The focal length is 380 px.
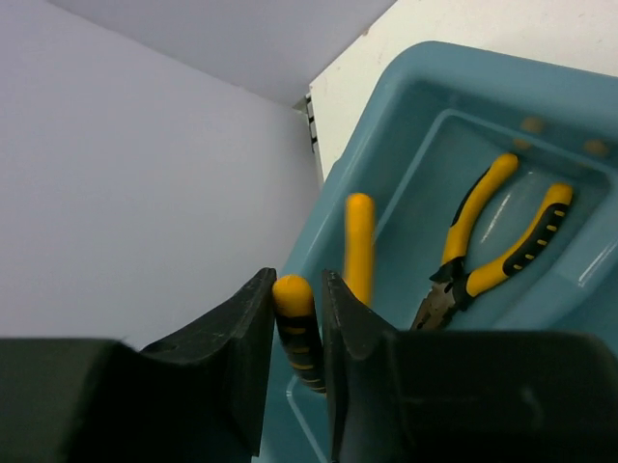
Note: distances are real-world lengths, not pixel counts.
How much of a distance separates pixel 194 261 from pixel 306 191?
0.170 m

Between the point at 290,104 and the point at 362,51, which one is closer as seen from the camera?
the point at 362,51

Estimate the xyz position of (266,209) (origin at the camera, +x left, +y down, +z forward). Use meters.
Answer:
(0.048, -0.028, 0.395)

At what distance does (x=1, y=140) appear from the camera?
0.261m

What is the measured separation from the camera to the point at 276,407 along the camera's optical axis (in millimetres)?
291

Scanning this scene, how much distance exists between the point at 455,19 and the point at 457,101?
0.139 meters

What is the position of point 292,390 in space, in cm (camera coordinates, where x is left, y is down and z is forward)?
(1.6, 12.3, 30.1)

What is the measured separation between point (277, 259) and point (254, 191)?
76 millimetres

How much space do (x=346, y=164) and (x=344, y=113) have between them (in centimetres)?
17.7

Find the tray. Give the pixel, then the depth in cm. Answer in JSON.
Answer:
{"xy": [410, 85], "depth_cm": 20.7}

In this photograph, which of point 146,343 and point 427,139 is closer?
point 427,139

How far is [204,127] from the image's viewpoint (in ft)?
1.248

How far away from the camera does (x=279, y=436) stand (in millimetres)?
272

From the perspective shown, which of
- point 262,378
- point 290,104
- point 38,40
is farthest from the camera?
point 290,104

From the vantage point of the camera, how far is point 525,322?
15.9 cm

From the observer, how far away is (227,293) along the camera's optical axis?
335mm

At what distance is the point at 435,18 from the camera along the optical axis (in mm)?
313

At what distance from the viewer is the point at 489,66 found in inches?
6.73
